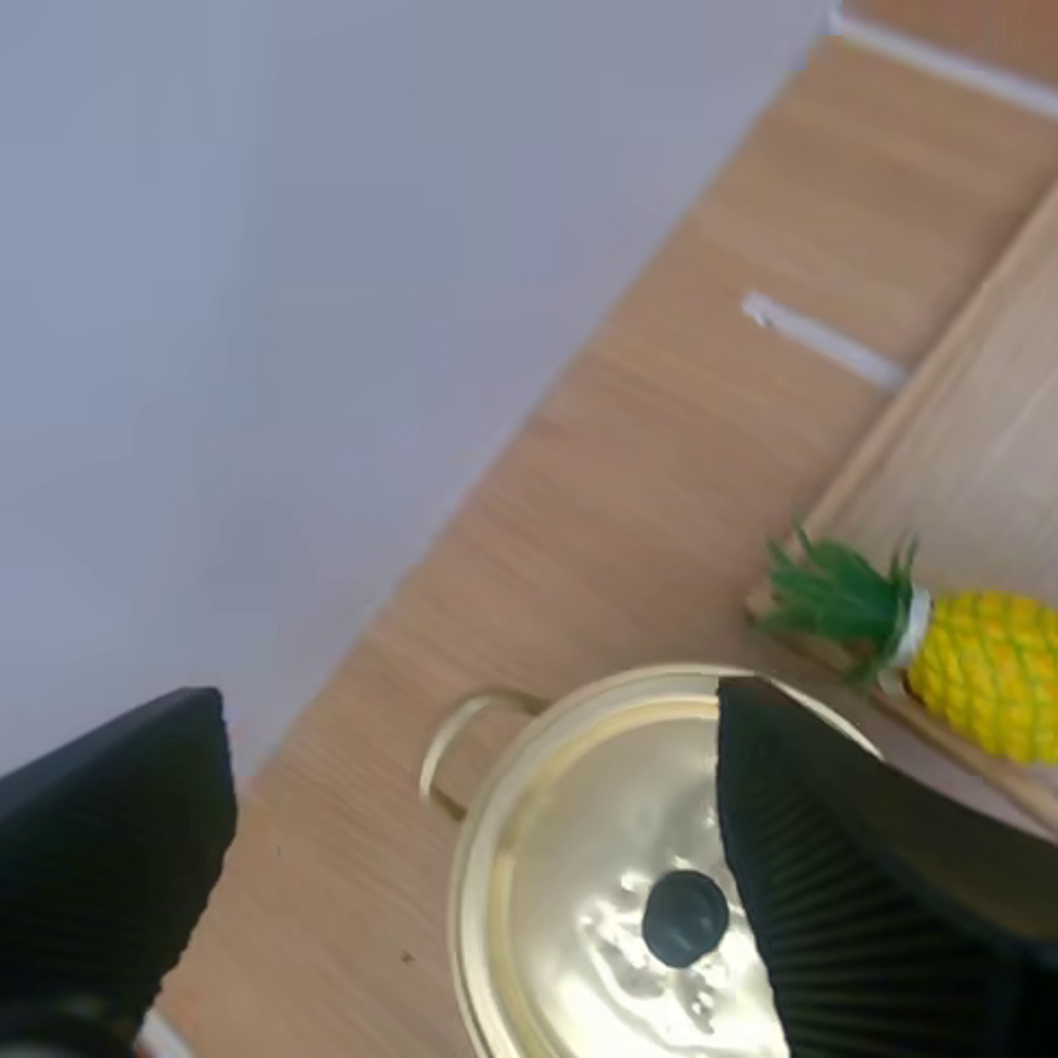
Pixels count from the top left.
If the robot picked up the pineapple at pixel (x=1017, y=677), it would carry it to the black knob at pixel (x=684, y=915) by moving it to the left in the frame.
The horizontal direction the pineapple at pixel (x=1017, y=677) must move in the image to reach the pot at pixel (x=600, y=942) is left.
In image terms, the vertical direction the pineapple at pixel (x=1017, y=677) must move to reach the pot at pixel (x=600, y=942) is down.
